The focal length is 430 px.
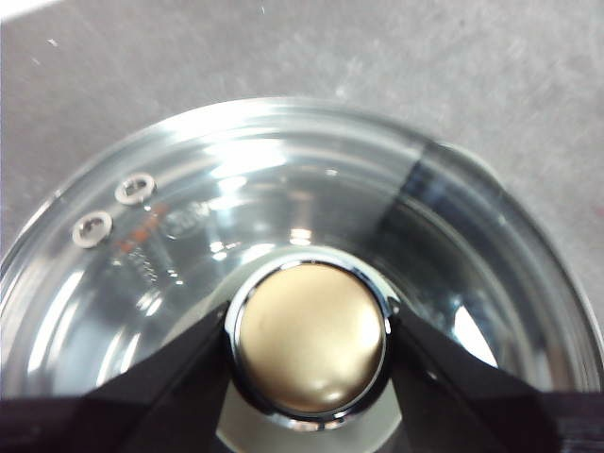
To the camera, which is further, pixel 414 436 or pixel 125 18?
pixel 125 18

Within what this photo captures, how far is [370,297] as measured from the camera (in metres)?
0.112

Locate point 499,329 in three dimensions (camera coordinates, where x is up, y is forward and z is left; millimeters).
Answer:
(-45, 189, -84)

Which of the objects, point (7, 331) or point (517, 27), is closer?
point (7, 331)

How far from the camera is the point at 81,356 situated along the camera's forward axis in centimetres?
19.0

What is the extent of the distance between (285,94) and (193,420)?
1.206ft

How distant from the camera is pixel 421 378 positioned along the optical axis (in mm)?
95

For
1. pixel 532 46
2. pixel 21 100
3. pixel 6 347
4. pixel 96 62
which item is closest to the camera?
pixel 6 347

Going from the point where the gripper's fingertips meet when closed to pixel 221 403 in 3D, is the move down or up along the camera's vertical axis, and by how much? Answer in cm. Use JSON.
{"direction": "down", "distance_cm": 1.9}

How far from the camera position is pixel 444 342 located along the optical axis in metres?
0.100

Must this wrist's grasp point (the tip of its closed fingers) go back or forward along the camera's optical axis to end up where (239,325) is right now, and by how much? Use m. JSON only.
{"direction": "back", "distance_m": 0.023}

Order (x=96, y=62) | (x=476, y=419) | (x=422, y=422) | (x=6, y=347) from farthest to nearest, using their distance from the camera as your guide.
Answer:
(x=96, y=62) → (x=6, y=347) → (x=422, y=422) → (x=476, y=419)

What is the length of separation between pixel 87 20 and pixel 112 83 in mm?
96

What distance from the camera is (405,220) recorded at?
222mm

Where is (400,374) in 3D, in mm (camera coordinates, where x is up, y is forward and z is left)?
(-37, 107, -23)

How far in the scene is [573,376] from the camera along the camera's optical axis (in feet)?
0.547

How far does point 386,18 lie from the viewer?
48.1cm

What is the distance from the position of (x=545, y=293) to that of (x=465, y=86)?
0.321 metres

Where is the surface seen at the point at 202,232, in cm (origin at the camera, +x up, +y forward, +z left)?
(-0.3, 22.6, 5.6)

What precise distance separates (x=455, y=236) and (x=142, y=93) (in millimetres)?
326

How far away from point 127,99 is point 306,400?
377mm

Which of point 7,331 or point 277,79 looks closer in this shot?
point 7,331

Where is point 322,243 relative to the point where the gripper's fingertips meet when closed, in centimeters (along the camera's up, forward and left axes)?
(1.8, 10.6, -0.8)

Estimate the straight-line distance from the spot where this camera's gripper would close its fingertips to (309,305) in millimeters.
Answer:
25

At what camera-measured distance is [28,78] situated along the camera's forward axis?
401mm

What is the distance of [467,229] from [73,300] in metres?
0.182

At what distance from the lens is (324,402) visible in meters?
0.099
